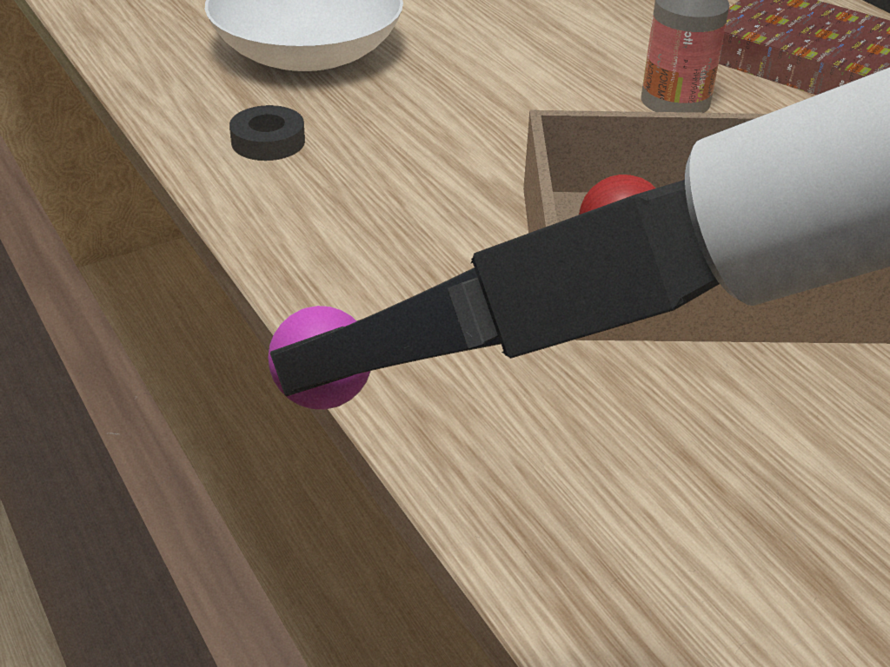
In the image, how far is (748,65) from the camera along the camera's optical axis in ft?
3.734

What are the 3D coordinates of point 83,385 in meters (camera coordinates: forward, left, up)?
(0.372, 0.118, -0.017)

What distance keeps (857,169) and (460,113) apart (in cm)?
79.0

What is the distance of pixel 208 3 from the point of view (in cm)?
112.1

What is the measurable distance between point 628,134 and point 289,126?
0.297m

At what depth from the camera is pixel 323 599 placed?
1483 millimetres

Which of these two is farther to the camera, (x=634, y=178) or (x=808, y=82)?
(x=808, y=82)

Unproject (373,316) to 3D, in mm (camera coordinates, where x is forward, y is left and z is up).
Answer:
(379, 24, 6)

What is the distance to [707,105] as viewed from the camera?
3.532ft

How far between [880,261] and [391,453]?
446 mm

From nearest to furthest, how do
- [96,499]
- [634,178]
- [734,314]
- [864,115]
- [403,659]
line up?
[864,115], [96,499], [734,314], [634,178], [403,659]

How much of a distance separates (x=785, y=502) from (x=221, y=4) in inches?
30.06

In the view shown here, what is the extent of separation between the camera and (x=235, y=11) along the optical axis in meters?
1.165

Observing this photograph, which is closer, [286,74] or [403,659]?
[286,74]

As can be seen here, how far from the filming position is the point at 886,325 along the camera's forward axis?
807 mm

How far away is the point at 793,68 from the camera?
1.111 meters

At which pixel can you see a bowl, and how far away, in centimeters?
[303,29], 118.8 centimeters

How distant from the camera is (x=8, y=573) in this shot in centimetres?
150.3
